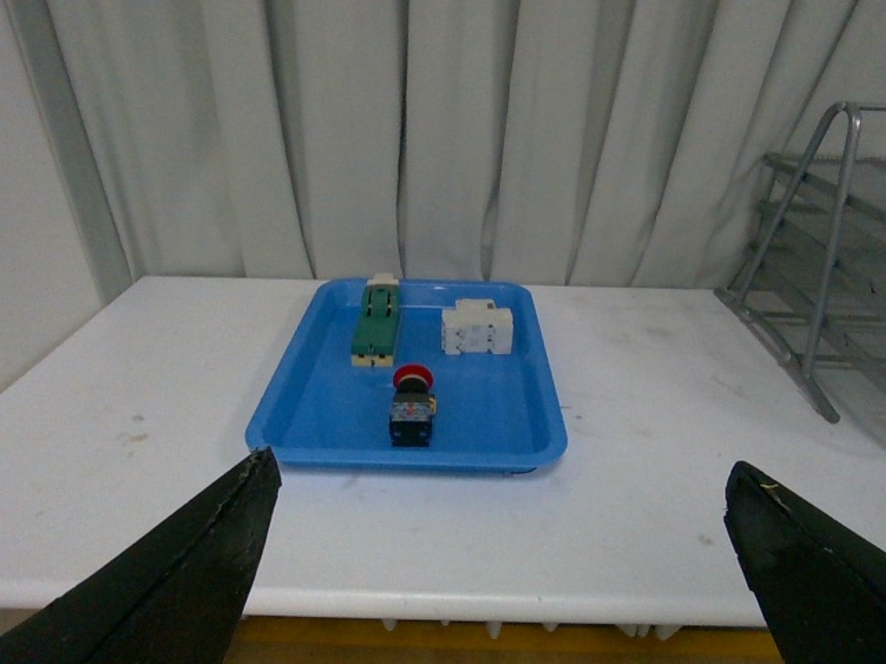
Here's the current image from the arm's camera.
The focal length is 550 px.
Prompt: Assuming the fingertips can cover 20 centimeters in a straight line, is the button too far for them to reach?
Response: Yep

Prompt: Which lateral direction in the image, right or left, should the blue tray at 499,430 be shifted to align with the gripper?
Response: left

